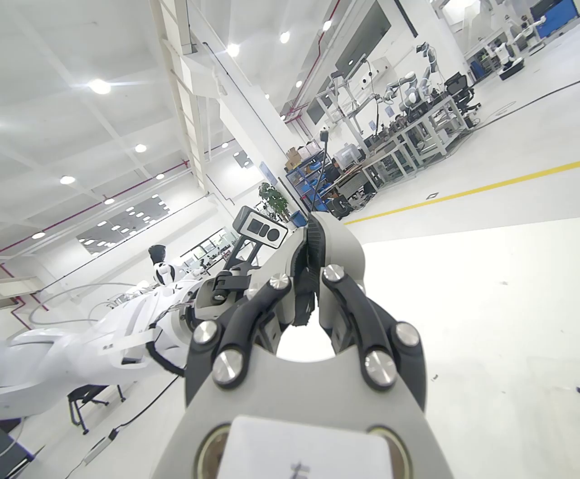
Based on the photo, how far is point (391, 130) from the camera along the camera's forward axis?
3959mm

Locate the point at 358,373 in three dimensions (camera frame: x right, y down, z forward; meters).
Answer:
(0.015, 0.045, 0.061)

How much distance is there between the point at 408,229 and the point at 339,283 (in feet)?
7.966

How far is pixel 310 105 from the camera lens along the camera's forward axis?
6935mm

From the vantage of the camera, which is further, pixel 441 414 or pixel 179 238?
pixel 179 238

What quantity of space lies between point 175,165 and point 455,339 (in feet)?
27.440

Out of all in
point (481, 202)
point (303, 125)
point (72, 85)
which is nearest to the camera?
point (481, 202)

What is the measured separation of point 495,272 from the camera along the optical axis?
0.379m

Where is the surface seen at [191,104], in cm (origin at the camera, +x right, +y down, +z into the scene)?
(-281.9, -291.1, 492.9)

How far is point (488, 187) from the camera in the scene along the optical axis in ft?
6.404

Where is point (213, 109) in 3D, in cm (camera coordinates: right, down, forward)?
(-257.7, -315.4, 554.3)

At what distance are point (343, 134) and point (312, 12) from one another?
310.9 centimetres

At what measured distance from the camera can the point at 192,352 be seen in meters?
0.066

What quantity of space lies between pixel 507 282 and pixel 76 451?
15.941 ft

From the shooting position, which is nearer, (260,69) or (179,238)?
(260,69)

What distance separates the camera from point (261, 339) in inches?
3.00

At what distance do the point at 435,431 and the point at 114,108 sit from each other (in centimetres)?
649.6

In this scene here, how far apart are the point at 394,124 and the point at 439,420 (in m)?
4.479

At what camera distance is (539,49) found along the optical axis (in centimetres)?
458.0

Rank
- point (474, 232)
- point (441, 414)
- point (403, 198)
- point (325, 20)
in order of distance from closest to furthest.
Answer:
1. point (441, 414)
2. point (474, 232)
3. point (403, 198)
4. point (325, 20)

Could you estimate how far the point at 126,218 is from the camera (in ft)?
20.003

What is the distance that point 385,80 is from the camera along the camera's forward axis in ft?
18.301

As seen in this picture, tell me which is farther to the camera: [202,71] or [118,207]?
[118,207]
